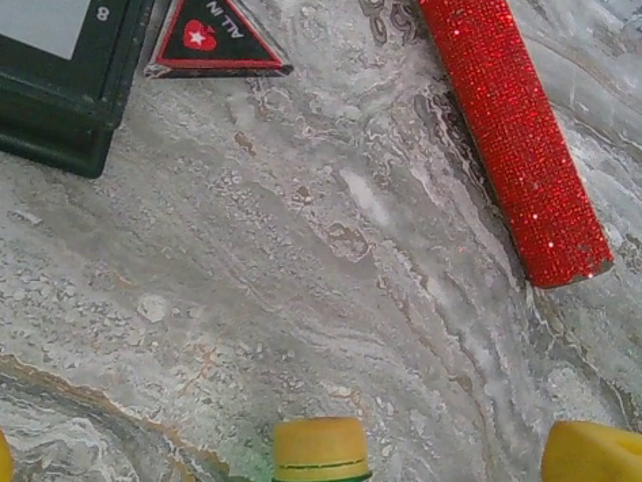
If the robot pushed the yellow cap at pixel (321, 450) sideways toward the small triangular card at pixel (212, 37), would it push to the left or right, as seen by the camera? left
If one sentence says the small triangular card at pixel (212, 37) is not left of centre and another says the small triangular card at pixel (212, 37) is not right of centre, which sentence is correct, the first or the second? the second
Scanning the photo from top to bottom, do you reach the yellow cap at pixel (321, 450) after the small triangular card at pixel (212, 37)? yes
